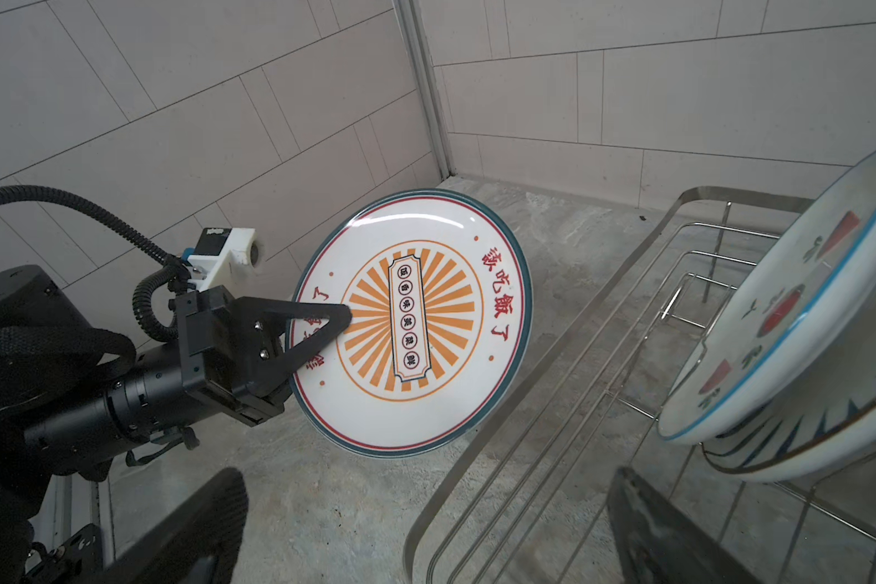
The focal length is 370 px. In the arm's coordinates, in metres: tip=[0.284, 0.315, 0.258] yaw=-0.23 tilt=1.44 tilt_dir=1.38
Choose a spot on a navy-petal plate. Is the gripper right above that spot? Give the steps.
Navy-petal plate: pixel (848, 432)
Where the gripper would land: below the picture
Gap right in the picture ≈ 0.164 m
Gap up in the picture ≈ 0.045 m
Picture right, in the arm's axes = (cos(yaw), sin(yaw)) = (cos(-0.23), sin(-0.23)) = (0.974, -0.228)
Picture up, in the arm's axes = (-sin(yaw), cos(yaw)) = (0.228, 0.974)
Move = gap right × picture right + gap up × picture up = 0.164 × (0.974, -0.228) + 0.045 × (0.228, 0.974) = (0.170, 0.006) m
New position = tip + move = (0.284, 0.315) + (0.170, 0.006) = (0.454, 0.321) m
Length of the move = √(0.170² + 0.006²) = 0.170 m
Lined up (within 0.02 m)? 0.170 ≥ 0.02, so no
